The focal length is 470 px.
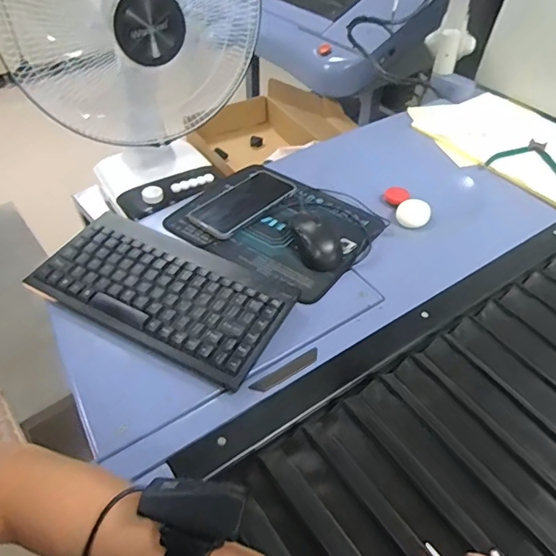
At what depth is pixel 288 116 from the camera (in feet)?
4.796

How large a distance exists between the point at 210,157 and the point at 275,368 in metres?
0.935

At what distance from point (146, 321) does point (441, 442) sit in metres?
0.336

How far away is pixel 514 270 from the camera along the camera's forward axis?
62.5 cm

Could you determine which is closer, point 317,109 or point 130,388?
point 130,388

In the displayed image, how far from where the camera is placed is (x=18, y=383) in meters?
0.791

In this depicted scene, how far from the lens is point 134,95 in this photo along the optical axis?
96.9 cm

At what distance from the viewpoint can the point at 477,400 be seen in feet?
1.653

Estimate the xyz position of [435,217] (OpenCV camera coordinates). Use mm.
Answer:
(239, -93, 716)

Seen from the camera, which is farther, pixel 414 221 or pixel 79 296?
pixel 414 221

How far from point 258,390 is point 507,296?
1.127 ft

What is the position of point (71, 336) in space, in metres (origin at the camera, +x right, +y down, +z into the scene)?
(-0.222, 0.063, 0.507)

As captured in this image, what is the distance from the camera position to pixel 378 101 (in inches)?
64.88

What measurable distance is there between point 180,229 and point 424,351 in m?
0.358

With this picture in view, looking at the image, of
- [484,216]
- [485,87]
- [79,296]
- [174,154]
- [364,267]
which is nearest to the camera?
[79,296]

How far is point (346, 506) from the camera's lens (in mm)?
427

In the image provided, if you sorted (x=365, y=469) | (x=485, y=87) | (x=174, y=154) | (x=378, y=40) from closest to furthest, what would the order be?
1. (x=365, y=469)
2. (x=485, y=87)
3. (x=174, y=154)
4. (x=378, y=40)

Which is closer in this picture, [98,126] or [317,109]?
[98,126]

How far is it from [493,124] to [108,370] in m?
0.787

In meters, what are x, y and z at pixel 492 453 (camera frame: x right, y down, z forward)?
(0.213, 0.174, 0.469)

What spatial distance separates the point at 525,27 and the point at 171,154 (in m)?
0.808

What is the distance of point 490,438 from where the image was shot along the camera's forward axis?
0.479 meters

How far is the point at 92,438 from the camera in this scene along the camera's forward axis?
44.0cm
